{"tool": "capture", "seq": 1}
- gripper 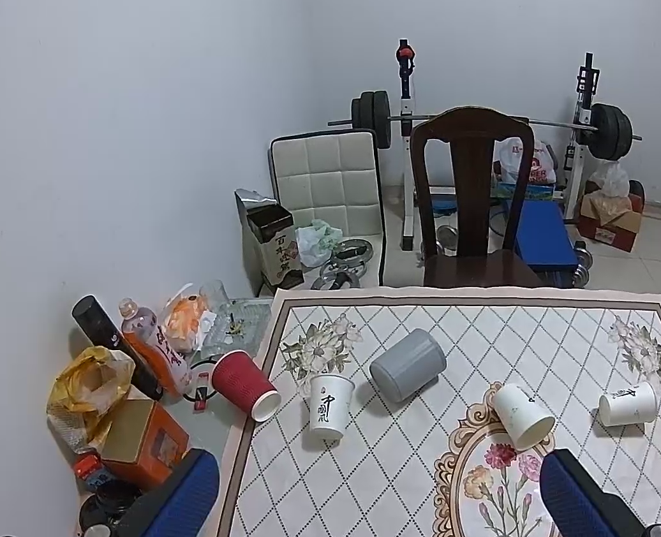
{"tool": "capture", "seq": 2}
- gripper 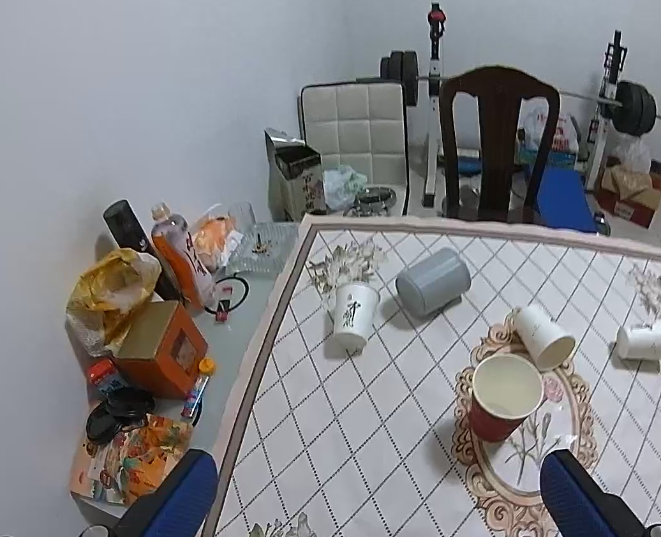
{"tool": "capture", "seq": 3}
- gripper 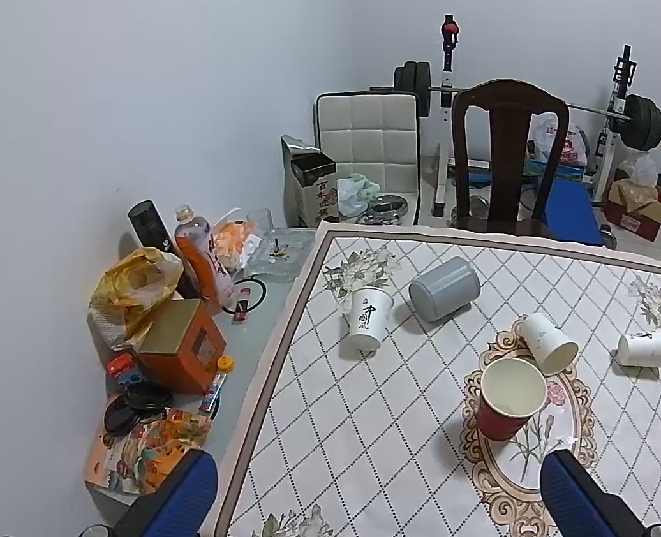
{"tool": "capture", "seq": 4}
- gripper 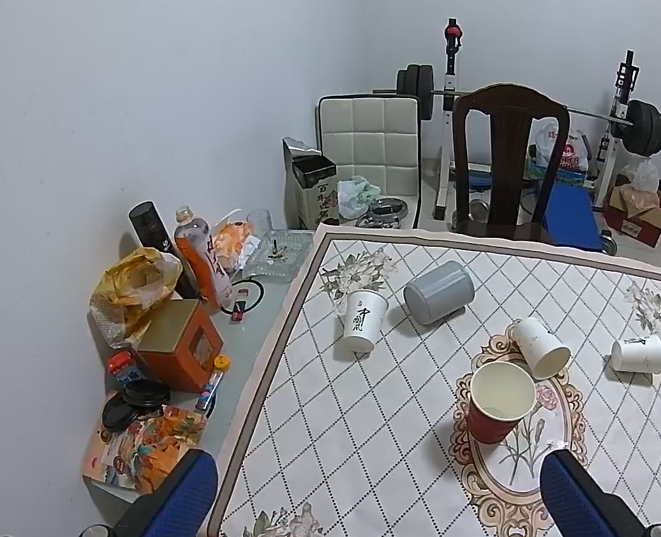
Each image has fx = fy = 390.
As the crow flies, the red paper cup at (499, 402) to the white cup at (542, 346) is 0.16 meters.
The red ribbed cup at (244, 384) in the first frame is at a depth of 0.62 meters.
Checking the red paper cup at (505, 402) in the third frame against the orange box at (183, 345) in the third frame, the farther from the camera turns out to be the orange box.
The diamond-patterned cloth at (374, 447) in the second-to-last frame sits 0.52 meters from the camera.
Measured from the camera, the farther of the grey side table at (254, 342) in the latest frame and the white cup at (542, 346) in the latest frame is the grey side table.
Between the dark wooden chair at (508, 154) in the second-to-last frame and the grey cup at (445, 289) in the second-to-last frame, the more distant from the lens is the dark wooden chair.
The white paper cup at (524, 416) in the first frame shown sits 0.48 meters from the camera.
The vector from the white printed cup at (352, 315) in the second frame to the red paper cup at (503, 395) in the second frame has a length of 0.26 meters.
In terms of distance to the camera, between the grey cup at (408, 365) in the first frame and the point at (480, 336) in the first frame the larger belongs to the point at (480, 336) in the first frame.
